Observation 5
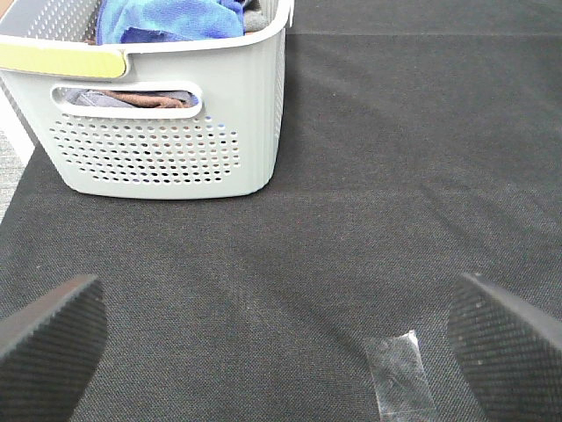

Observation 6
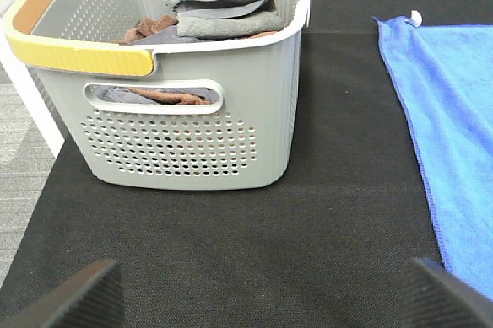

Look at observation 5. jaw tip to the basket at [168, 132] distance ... 29 cm
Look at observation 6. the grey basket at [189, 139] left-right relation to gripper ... left
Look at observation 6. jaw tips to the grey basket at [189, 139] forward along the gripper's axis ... 29 cm
